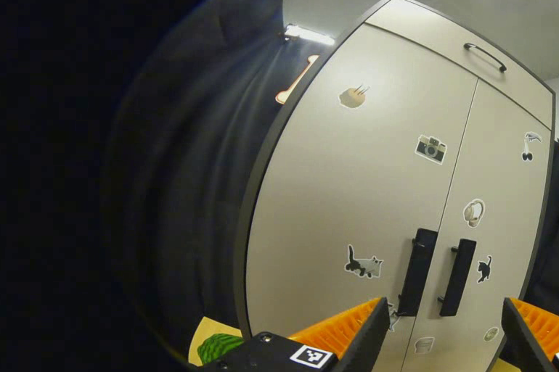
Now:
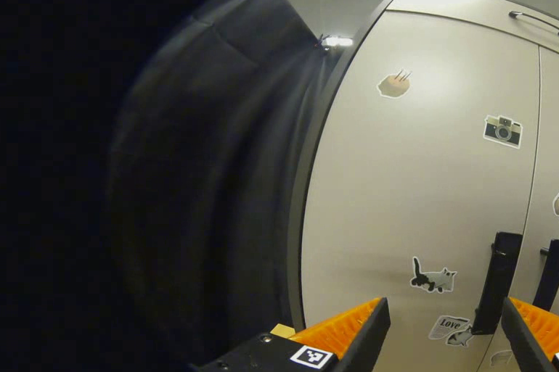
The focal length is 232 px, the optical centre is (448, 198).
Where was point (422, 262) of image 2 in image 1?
[355, 250]
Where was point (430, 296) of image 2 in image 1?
[361, 281]
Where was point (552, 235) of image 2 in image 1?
[461, 235]
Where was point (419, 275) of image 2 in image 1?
[352, 261]
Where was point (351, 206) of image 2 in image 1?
[299, 197]
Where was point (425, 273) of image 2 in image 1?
[358, 259]
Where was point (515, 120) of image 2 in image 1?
[442, 141]
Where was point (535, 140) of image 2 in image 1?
[455, 159]
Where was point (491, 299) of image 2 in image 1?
[411, 286]
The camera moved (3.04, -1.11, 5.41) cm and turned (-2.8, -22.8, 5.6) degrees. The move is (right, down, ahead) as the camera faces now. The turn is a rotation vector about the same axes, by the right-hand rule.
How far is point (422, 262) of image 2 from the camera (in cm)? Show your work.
Same point in image 1: (355, 250)
Lens distortion: too large to triangulate
Depth: about 23.9 cm
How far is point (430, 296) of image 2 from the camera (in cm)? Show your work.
Same point in image 1: (361, 281)
Lens distortion: too large to triangulate
Depth: about 24.1 cm
